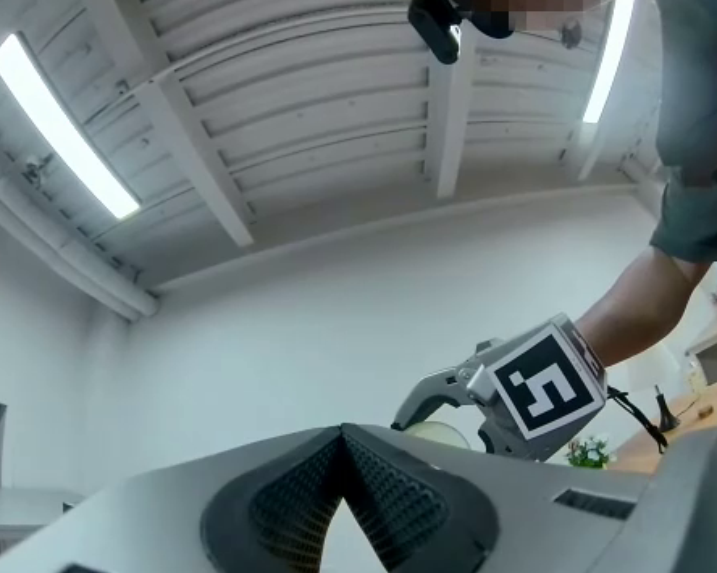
> Is it the case that pixel (x=407, y=141) is closer to the camera than pixel (x=165, y=259)? Return a boolean.
true
> please estimate depth for pixel (x=150, y=112)
I need it in centimetres.
Approximately 83 cm.
> From where this photo was taken, how far away is pixel (x=238, y=184)? I need it in centimetres.
The camera is 153 cm from pixel (x=238, y=184).
> What's the distance to pixel (x=473, y=150) from the camera position? I need it in centimetres.
That's 167 cm.
